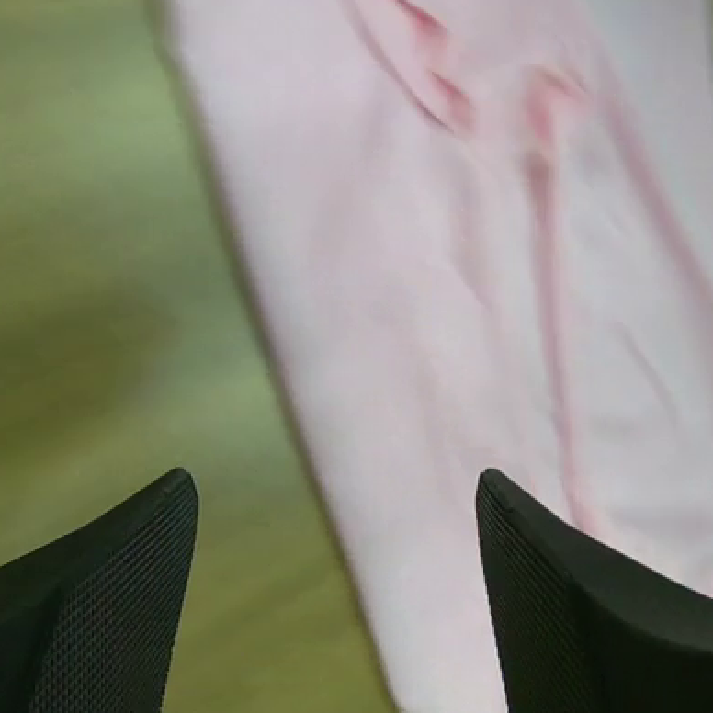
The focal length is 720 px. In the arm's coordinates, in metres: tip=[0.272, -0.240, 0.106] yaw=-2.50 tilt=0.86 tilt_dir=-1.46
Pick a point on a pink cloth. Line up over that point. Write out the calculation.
Pink cloth: pixel (465, 140)
Spot straight below the gripper: (196, 416)
Gap right in the image ≈ 0.096 m
Gap up in the image ≈ 0.090 m
Image right, in the arm's axes = (cos(yaw), sin(yaw)) = (cos(-2.50), sin(-2.50)) = (-0.801, -0.598)
Image up, in the arm's axes = (-sin(yaw), cos(yaw)) = (0.598, -0.801)
Move = gap right × image right + gap up × image up = 0.096 × (-0.801, -0.598) + 0.090 × (0.598, -0.801) = (-0.023, -0.129) m
Goal = tip + move = (0.272, -0.240) + (-0.023, -0.129) = (0.249, -0.369) m
Distance to move = √((-0.023)² + (-0.129)²) = 0.131 m
Lined up before the move (within 0.02 m)? 0.131 ≥ 0.02, so no
